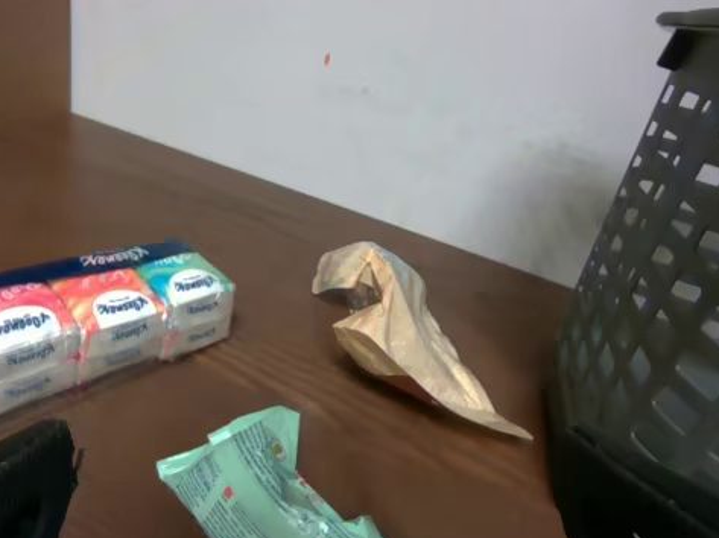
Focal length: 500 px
Gripper should approach the light green packet at pixel (x=234, y=479). Up or down in the image? Down
The beige paper bag at pixel (x=392, y=339) is where the light green packet at pixel (x=234, y=479) has to end up. Which way does it move, left or right? Right
Moving 0.069 m along the pointing direction, do the gripper's fingertips undershoot the light green packet at pixel (x=234, y=479)? (yes/no) Yes
Tell me whether the light green packet at pixel (x=234, y=479) needs to go down or up in the image to reach the beige paper bag at pixel (x=392, y=339). Up
